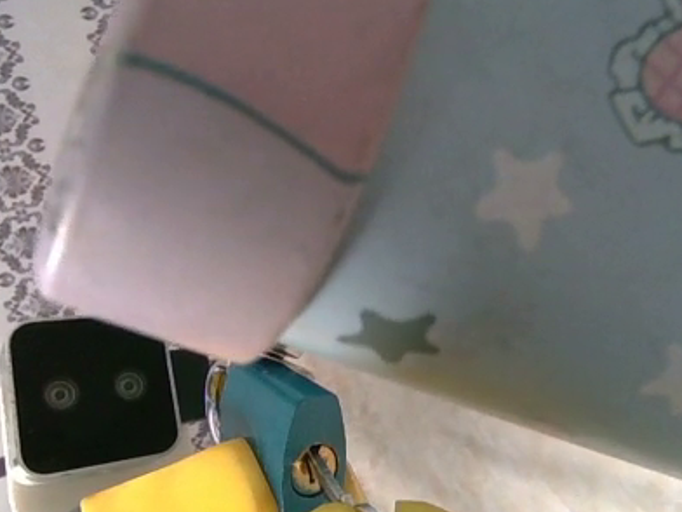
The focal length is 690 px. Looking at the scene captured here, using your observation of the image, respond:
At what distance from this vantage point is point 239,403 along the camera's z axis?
0.116 meters

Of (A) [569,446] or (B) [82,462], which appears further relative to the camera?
(A) [569,446]

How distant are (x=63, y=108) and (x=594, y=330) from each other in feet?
2.311

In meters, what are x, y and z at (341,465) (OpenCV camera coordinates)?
(0.000, 0.034, 0.108)

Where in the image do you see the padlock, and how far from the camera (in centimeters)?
(274, 417), 10.6 centimeters

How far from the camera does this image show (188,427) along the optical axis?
0.644 feet

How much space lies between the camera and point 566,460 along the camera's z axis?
0.766 feet

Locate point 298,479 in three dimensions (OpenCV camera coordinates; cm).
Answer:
(-0.6, 3.4, 10.4)

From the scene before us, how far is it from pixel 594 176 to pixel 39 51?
2.371 feet

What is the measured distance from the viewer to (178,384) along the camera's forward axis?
198 mm

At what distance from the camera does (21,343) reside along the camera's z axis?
0.181 metres

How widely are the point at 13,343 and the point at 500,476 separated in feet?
0.651

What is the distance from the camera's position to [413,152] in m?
0.052

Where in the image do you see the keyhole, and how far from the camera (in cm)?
[315, 465], 10.6 cm

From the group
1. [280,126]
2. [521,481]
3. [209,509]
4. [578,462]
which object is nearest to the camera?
[280,126]

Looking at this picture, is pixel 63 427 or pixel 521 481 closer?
pixel 63 427

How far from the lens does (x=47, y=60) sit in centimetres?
68.1

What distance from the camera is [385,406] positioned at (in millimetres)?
409

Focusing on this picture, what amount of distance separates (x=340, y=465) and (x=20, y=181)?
2.117 ft
